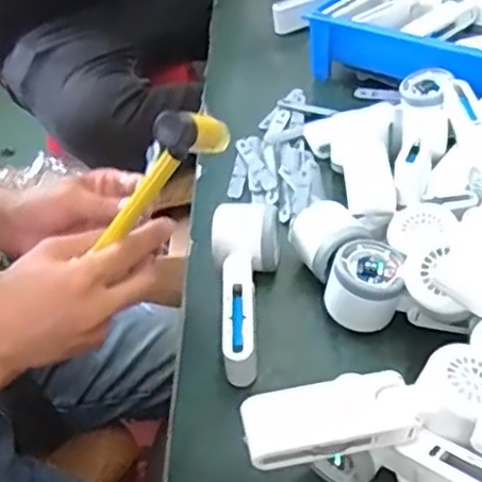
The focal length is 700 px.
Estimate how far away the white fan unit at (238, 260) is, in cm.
57.5
